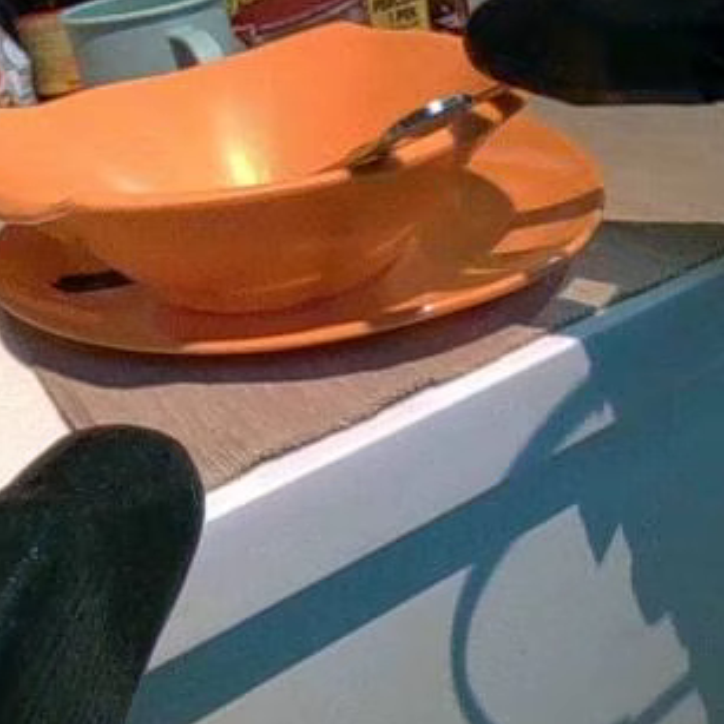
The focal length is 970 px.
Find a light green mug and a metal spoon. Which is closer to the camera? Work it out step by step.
Light green mug: at (168, 27), depth: about 43.0 cm
Metal spoon: at (439, 109), depth: about 23.6 cm
Comparison: 23.6 < 43.0
Answer: metal spoon
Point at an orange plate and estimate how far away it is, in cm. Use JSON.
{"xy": [524, 213], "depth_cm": 33.6}
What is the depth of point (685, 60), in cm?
20.4
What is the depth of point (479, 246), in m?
0.32
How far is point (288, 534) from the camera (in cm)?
24.5
